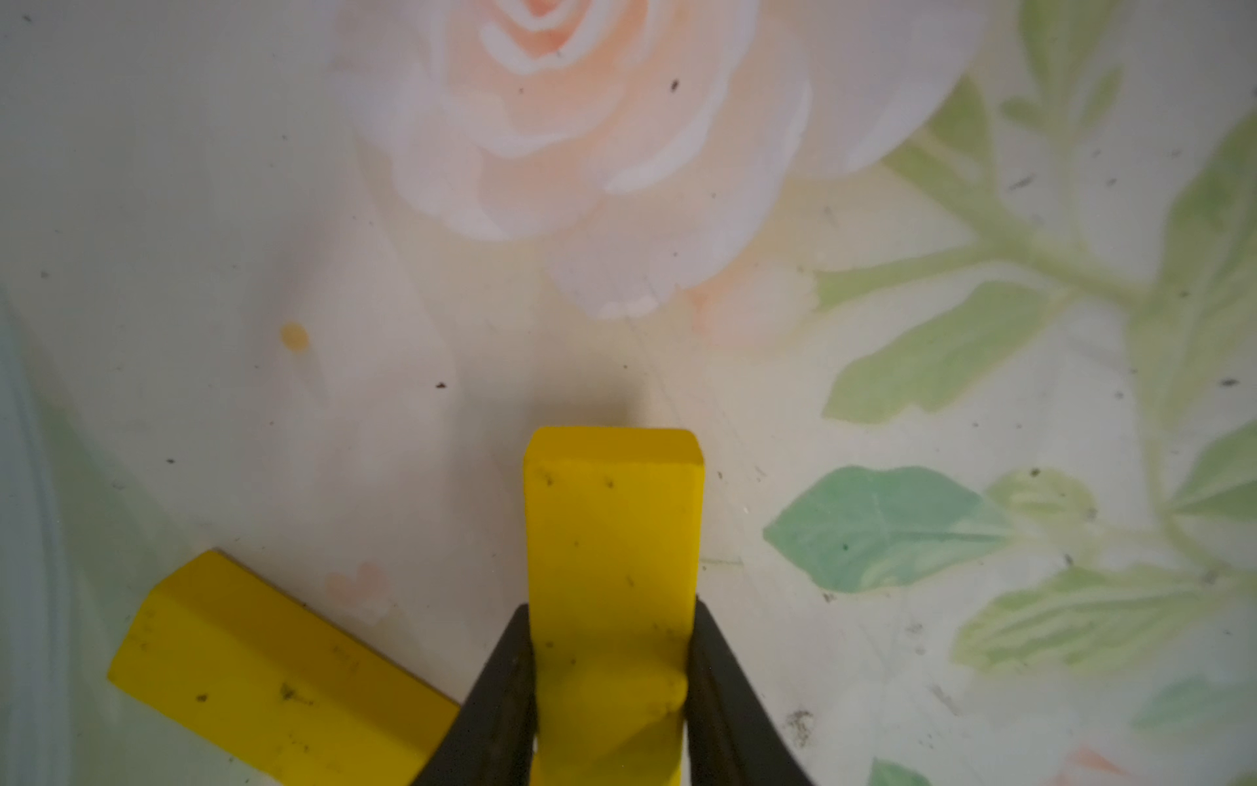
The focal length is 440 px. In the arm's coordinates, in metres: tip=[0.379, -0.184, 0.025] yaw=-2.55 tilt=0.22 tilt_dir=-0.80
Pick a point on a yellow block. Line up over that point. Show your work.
Yellow block: at (613, 484)
Going straight down, the gripper lands at: (615, 629)
Gap right in the picture ≈ 0.001 m
Gap up in the picture ≈ 0.039 m
Picture right, in the arm's axes = (cos(yaw), sin(yaw)) = (cos(-2.55), sin(-2.55)) = (-0.830, -0.558)
Picture up, in the arm's axes = (-sin(yaw), cos(yaw)) = (0.558, -0.830)
Move = gap right × picture right + gap up × picture up = 0.001 × (-0.830, -0.558) + 0.039 × (0.558, -0.830) = (0.021, -0.033) m
Goal = tip + move = (0.379, -0.184) + (0.021, -0.033) = (0.400, -0.217) m
Length of the move = √(0.021² + (-0.033)²) = 0.039 m
Already lined up (within 0.02 m)? 0.039 ≥ 0.02, so no
